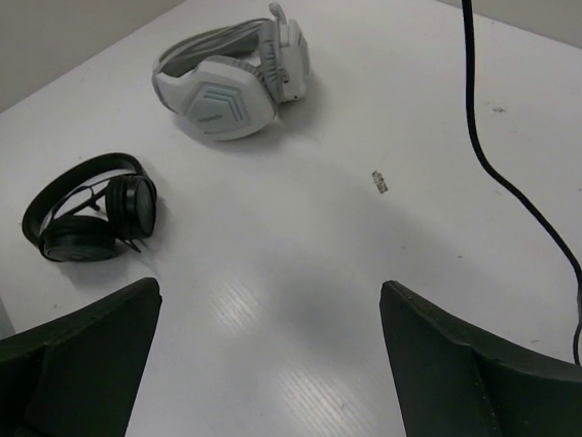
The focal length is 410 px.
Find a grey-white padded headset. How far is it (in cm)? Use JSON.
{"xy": [227, 96], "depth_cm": 43.6}
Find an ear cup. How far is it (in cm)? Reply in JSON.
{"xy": [74, 239], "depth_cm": 39.0}
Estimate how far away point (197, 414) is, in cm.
33.4
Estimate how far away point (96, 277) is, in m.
0.43
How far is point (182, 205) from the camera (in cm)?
46.1
